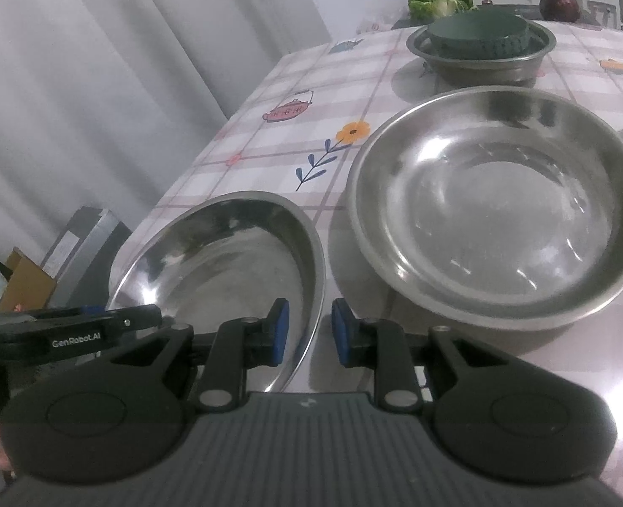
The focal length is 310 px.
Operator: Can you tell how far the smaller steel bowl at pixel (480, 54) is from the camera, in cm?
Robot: 21.3 cm
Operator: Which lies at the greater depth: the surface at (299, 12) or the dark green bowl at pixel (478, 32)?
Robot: the surface at (299, 12)
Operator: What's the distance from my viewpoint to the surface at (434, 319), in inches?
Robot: 6.2 in
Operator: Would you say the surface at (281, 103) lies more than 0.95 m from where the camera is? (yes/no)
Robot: no
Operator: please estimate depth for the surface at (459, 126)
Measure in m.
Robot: 0.217 m
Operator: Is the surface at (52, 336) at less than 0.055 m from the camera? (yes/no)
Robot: no
